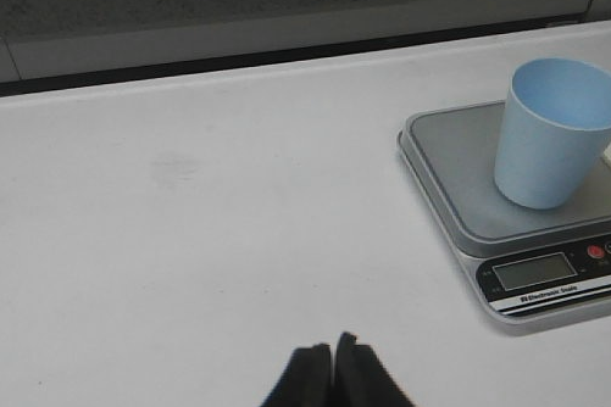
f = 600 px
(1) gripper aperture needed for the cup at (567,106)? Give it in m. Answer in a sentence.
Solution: The cup at (567,106) is roughly 0.066 m across.
